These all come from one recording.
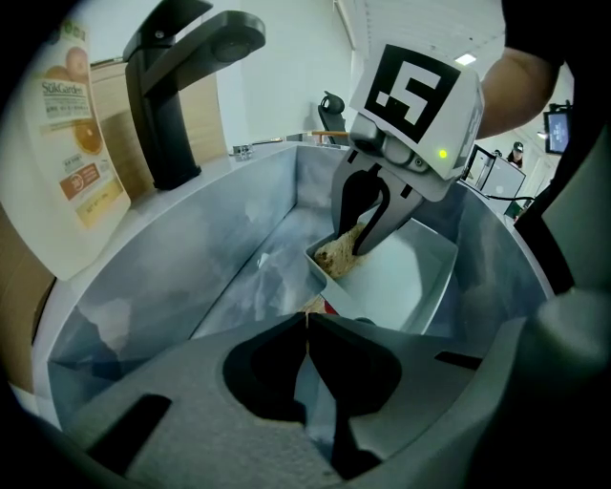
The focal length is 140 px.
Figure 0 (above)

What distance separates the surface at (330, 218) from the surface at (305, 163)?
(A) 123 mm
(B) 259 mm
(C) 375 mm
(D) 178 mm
(A)
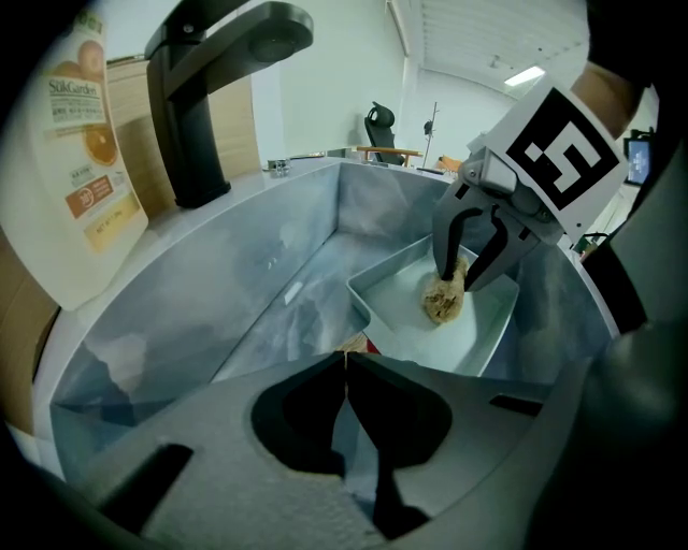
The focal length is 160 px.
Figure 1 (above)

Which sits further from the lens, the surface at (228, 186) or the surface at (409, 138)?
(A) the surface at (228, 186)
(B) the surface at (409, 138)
(B)
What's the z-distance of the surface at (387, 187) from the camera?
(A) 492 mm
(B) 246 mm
(B)
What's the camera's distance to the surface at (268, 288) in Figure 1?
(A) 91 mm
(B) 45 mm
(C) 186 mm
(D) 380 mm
(C)
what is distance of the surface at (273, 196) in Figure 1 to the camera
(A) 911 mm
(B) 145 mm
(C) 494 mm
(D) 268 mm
(B)
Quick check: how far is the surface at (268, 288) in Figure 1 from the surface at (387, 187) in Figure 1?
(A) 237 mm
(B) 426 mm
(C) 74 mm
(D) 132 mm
(A)
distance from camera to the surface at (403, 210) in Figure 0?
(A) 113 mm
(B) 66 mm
(A)
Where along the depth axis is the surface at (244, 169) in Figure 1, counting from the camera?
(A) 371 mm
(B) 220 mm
(B)
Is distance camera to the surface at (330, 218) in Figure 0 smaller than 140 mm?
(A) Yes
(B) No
(B)
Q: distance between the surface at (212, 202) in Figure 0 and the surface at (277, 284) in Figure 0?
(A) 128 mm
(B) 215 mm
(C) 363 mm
(A)
